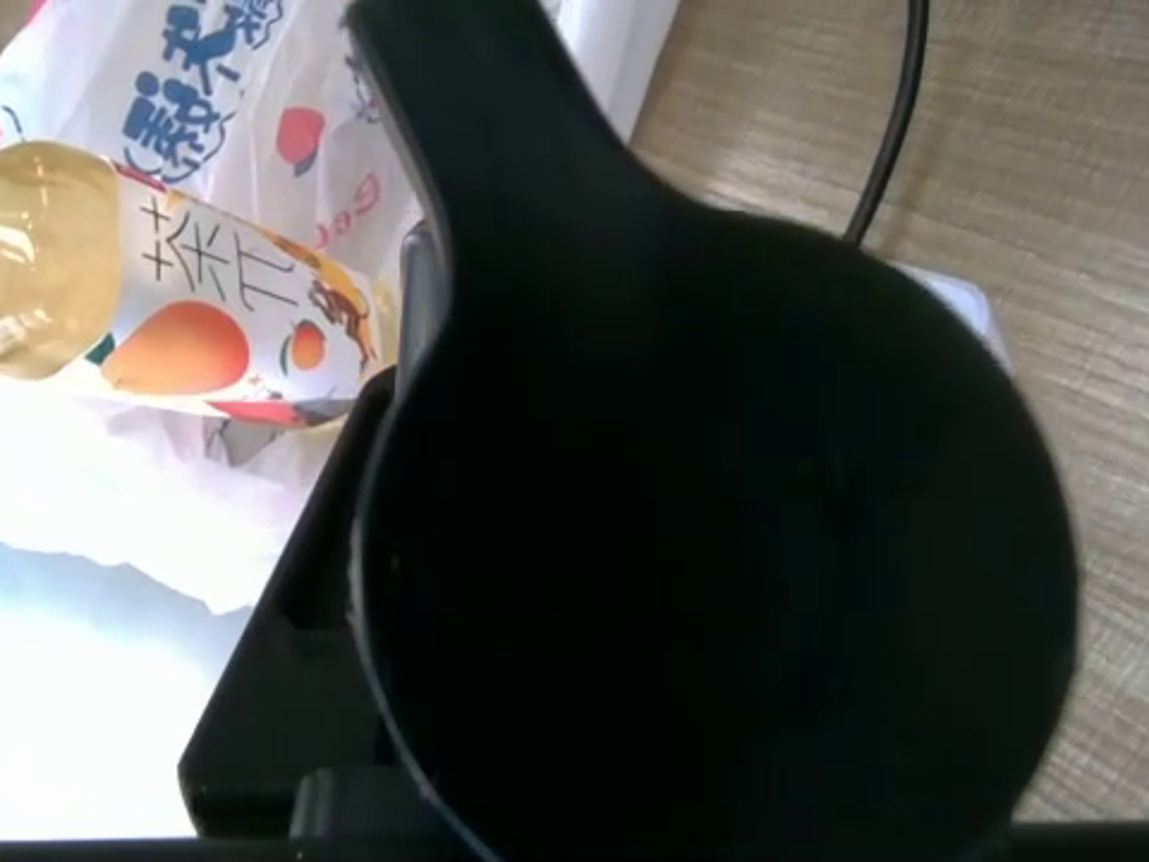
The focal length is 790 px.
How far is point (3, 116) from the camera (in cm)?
27.2
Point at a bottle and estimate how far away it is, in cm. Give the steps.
Location: (104, 288)
Edges: (60, 381), (130, 172)
Apparent size = √((130 − 60)² + (381 − 172)²) = 220 px
Physical size ≈ 6.3 cm
Distance from the camera = focal length × physical size / apparent size = 790 × 6.3 / 220 = 22.6 cm
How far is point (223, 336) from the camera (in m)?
0.246
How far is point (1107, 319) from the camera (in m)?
0.196
